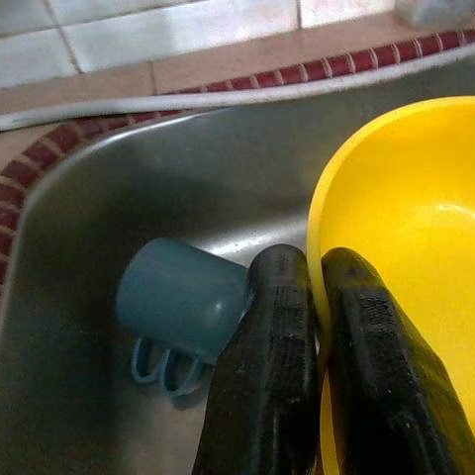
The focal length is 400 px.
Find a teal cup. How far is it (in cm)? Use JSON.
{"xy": [180, 298], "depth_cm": 28.2}
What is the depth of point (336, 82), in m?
0.29
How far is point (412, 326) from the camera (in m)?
0.07
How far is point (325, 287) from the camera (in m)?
0.09
